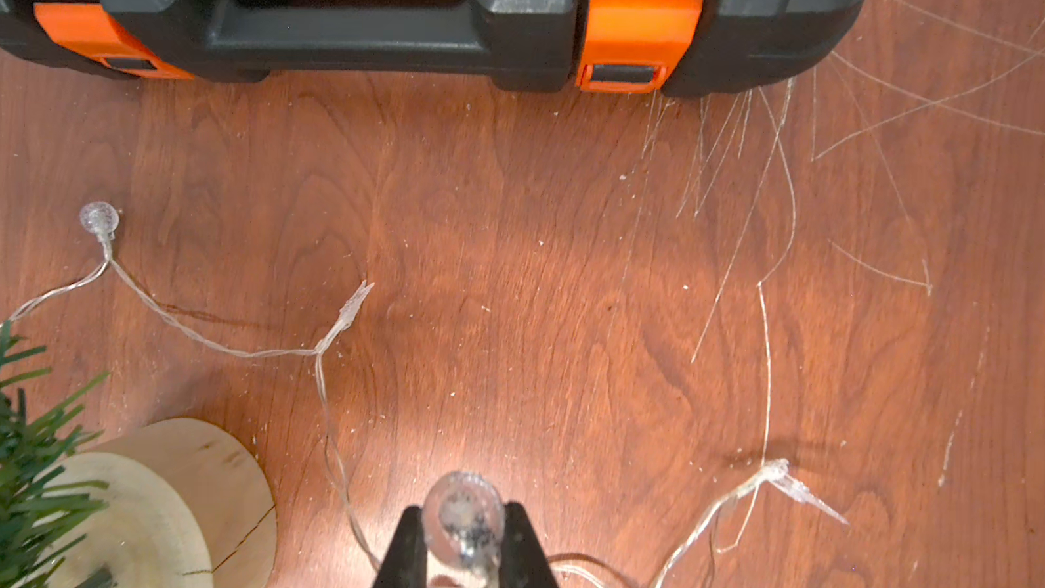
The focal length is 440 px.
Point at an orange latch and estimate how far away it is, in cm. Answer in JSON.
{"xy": [639, 33], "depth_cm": 14.4}
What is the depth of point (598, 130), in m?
0.204
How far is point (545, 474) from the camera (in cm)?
20.8
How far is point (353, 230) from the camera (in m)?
0.222
